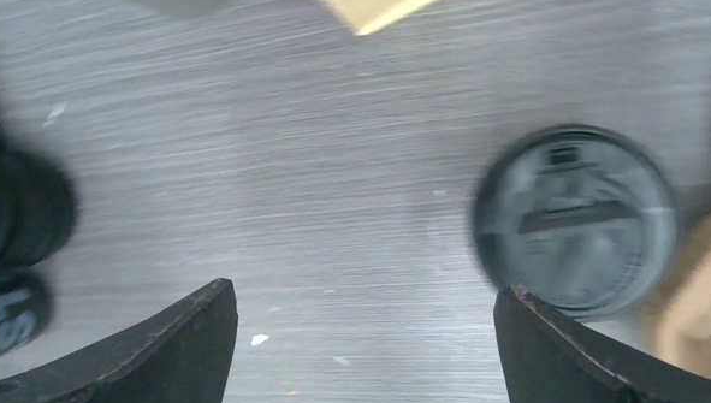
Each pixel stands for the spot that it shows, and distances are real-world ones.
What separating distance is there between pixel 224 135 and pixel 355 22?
0.125 meters

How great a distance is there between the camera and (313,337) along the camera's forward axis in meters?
0.371

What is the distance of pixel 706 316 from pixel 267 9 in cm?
32.7

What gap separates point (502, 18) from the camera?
0.321 m

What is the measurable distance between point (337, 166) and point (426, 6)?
11.7 cm

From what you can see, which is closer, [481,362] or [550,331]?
[550,331]

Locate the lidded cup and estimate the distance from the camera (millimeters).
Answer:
(579, 244), 221 millimeters

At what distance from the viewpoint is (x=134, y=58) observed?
399mm

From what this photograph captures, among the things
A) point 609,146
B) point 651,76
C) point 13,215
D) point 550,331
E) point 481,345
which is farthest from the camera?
point 13,215

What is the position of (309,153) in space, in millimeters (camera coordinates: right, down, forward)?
(-31, -33, 363)

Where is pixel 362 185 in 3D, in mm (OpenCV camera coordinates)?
(5, -10, 353)

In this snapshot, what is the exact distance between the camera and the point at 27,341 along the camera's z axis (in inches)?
16.35

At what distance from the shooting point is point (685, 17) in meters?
0.292

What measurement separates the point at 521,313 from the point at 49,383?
0.315 feet

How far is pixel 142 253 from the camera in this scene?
0.408 metres

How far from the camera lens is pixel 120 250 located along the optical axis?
0.414 m

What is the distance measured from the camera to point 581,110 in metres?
0.311

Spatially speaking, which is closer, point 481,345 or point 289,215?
point 481,345
